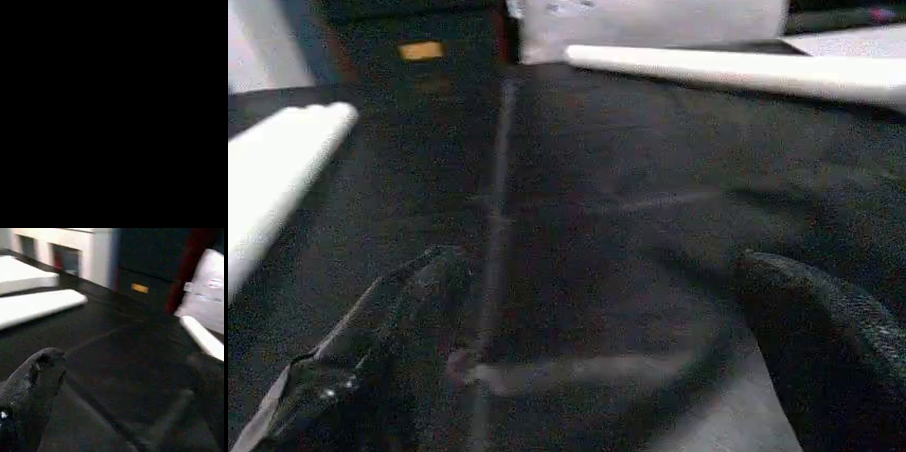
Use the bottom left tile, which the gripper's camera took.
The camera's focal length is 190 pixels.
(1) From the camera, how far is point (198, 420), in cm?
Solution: around 26.1 centimetres
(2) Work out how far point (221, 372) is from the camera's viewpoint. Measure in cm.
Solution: around 7.3 centimetres
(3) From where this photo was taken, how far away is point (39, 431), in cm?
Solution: around 6.8 centimetres
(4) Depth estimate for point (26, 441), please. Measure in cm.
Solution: around 6.0 centimetres
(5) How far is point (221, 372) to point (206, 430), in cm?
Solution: around 22.4 centimetres
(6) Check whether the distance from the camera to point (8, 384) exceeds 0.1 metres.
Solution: no
